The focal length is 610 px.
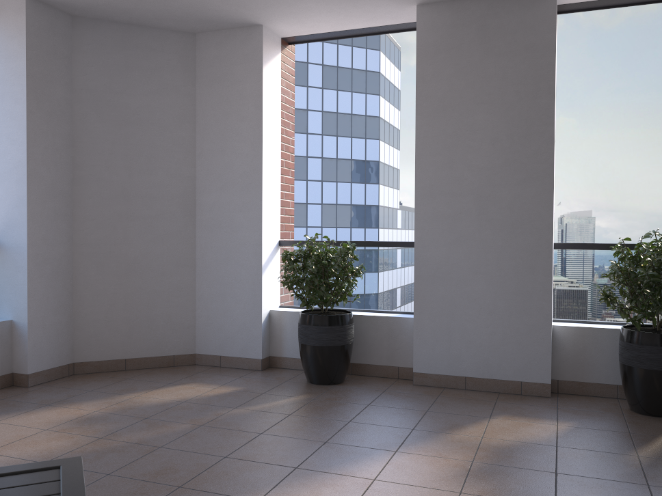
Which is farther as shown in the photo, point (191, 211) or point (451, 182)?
point (191, 211)

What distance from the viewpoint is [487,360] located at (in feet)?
14.6

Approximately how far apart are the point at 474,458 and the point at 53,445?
2.25 meters

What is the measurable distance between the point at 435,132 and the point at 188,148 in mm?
2150

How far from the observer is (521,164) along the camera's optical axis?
4349 mm

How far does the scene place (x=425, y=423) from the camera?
369 cm

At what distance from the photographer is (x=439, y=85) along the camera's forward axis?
455cm

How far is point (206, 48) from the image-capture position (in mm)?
5257

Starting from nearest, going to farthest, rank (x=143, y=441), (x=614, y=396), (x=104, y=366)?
1. (x=143, y=441)
2. (x=614, y=396)
3. (x=104, y=366)

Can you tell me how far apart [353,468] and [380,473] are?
15 centimetres

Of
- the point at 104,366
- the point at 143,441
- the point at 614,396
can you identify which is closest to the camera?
the point at 143,441

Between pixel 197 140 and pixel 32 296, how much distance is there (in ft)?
6.05

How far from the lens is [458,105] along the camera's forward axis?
4.50 m

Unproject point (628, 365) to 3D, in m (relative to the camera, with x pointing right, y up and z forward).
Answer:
(1.93, -0.76, 3.91)

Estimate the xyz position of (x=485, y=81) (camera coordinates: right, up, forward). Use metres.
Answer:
(1.13, 1.22, 4.43)

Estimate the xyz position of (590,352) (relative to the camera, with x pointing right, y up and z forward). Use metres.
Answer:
(1.87, -0.75, 4.34)

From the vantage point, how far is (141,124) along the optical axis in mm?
5121

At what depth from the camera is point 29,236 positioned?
4.53 meters

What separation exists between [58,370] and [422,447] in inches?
120

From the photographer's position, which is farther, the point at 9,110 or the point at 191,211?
the point at 191,211

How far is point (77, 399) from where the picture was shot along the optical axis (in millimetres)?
4213

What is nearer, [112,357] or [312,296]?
[312,296]

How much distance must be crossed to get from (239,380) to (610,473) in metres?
2.79
